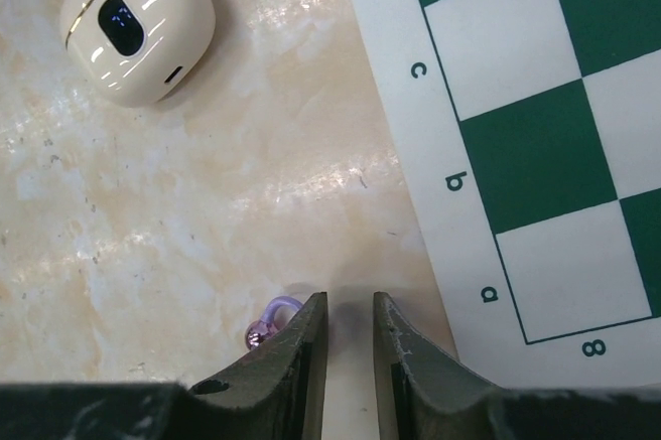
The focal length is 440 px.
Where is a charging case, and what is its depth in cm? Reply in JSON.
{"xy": [137, 39], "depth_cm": 14.1}
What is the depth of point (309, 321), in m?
0.114
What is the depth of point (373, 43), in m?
0.142
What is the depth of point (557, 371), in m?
0.140
